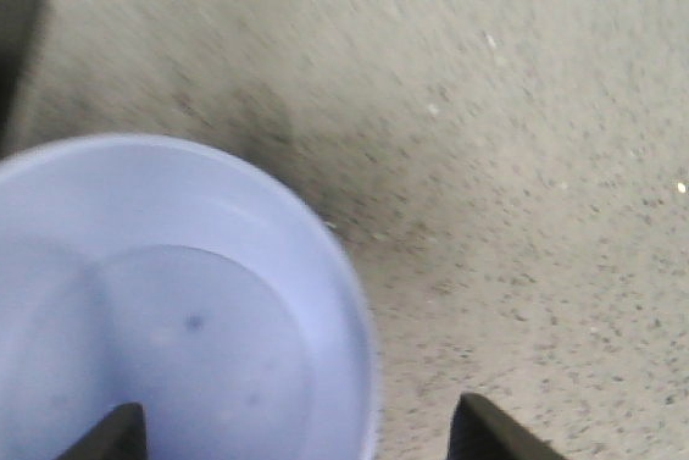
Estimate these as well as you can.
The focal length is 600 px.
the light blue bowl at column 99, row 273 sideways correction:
left: 75mm
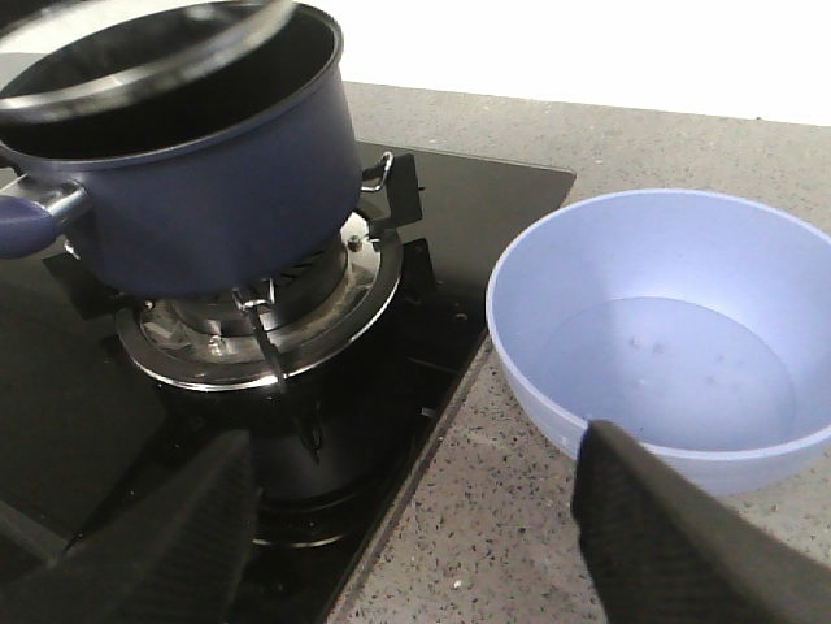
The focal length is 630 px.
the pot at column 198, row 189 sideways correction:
left: 90mm
